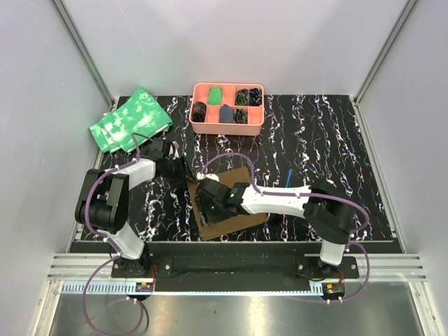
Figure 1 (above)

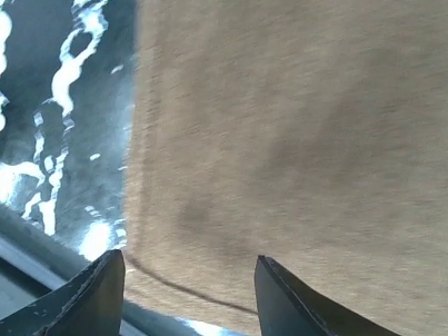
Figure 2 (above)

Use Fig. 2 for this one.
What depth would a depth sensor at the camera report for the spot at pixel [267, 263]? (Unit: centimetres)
about 13.3 cm
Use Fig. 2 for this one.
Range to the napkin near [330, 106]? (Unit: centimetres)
about 14.9 cm
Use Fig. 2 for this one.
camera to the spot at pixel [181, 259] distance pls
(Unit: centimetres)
about 18.1 cm
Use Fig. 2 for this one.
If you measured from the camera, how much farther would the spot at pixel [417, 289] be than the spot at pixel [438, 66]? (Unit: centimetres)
about 2.6 cm
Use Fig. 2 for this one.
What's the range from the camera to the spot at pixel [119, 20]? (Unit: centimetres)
about 16.2 cm
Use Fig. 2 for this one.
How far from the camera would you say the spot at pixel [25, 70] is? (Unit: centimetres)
about 17.8 cm
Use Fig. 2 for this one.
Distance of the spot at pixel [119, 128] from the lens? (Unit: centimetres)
about 17.6 cm
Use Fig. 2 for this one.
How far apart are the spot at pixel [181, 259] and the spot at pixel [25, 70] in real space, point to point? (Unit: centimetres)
about 10.2 cm
